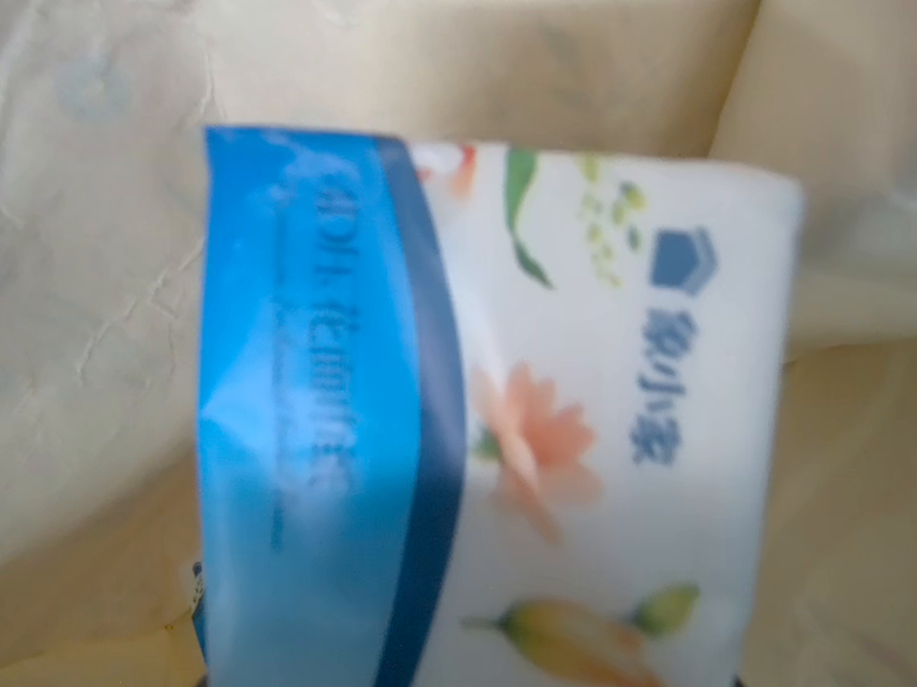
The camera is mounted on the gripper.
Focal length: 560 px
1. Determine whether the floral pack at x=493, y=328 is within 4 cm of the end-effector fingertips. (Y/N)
N
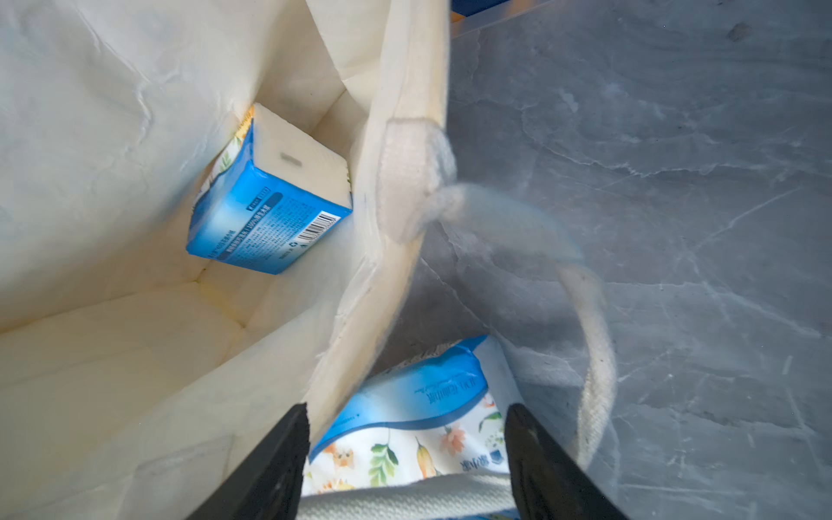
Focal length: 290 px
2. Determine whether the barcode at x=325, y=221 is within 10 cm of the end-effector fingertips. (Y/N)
N
